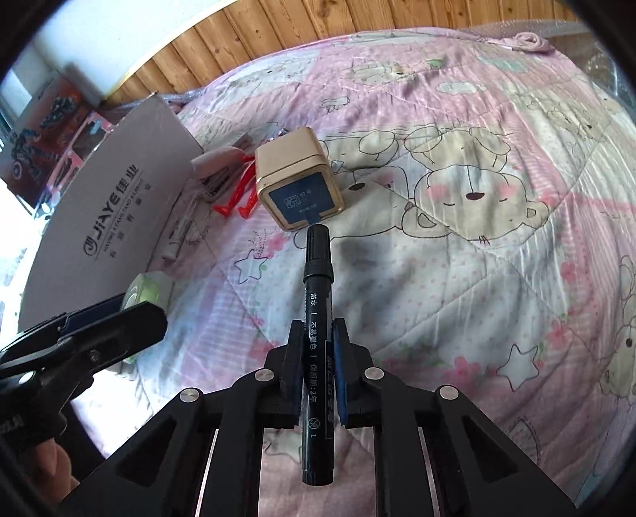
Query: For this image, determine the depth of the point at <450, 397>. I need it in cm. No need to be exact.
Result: From the viewpoint of this photo, the point at <450, 397> is 6 centimeters away.
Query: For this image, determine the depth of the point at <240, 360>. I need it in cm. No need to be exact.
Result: From the viewpoint of this photo, the point at <240, 360> is 14 centimeters away.
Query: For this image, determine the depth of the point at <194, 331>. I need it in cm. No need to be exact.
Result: From the viewpoint of this photo, the point at <194, 331> is 16 centimeters away.
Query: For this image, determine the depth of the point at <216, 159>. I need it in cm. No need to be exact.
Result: From the viewpoint of this photo, the point at <216, 159> is 21 centimeters away.
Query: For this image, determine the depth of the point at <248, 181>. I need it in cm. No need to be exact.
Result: From the viewpoint of this photo, the point at <248, 181> is 21 centimeters away.
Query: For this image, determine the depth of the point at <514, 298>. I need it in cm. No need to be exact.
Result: From the viewpoint of this photo, the point at <514, 298> is 10 centimeters away.
